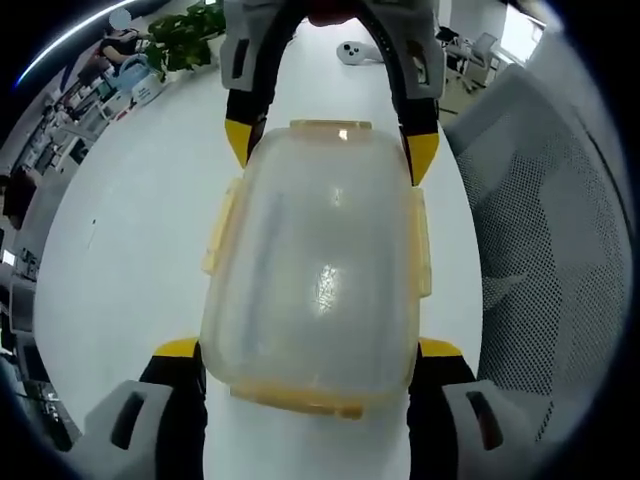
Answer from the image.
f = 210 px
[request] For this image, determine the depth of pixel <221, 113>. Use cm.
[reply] 28.9
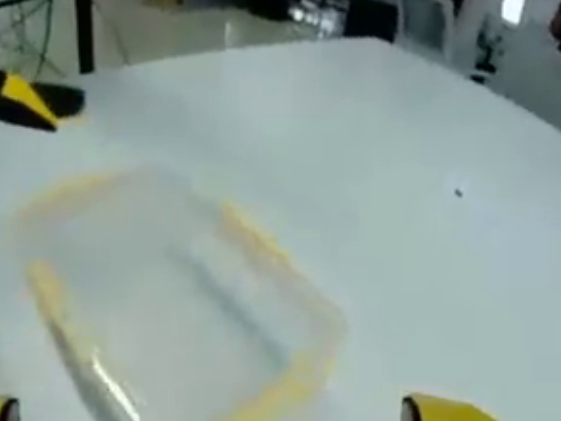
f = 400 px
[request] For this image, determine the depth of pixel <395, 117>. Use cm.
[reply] 59.2
